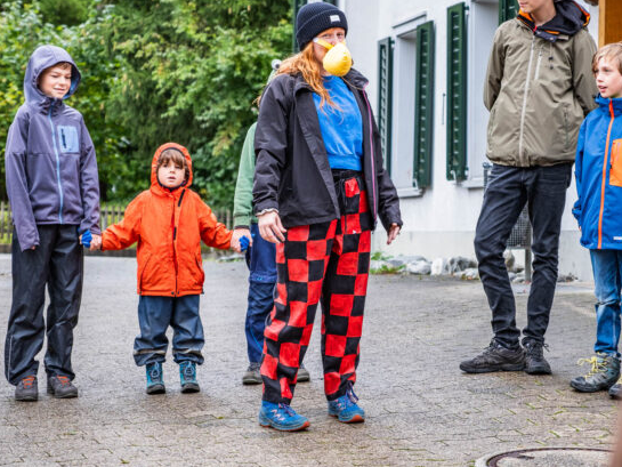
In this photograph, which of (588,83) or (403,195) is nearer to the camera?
(588,83)

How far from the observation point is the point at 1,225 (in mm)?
31898

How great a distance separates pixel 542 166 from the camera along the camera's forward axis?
8.14m

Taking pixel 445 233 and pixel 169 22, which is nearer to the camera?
pixel 445 233

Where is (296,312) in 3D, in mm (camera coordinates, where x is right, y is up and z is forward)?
(-69, -368, 6685)

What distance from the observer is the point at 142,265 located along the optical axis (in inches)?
320

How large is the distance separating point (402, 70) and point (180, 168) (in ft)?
38.1

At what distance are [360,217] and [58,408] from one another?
2.04 meters

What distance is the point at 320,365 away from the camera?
9.23 m

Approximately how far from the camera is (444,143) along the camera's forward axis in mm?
17358

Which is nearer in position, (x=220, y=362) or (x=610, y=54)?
(x=610, y=54)

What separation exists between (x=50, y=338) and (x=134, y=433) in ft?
4.44

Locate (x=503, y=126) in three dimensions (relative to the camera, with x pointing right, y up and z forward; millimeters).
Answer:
(1111, 618, 8231)

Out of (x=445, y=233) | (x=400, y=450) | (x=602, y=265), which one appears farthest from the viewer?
(x=445, y=233)

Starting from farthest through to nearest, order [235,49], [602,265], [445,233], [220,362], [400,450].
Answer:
1. [235,49]
2. [445,233]
3. [220,362]
4. [602,265]
5. [400,450]

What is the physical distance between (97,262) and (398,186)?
6779 mm

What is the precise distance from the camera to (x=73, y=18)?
155ft

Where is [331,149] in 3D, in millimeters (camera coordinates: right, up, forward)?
(96, 395, 6690)

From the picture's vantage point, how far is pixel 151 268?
8127 mm

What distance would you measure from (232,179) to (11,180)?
22.1m

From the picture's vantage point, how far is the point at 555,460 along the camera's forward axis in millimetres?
6023

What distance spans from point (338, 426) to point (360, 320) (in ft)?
1.72

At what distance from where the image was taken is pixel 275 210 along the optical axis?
21.5ft
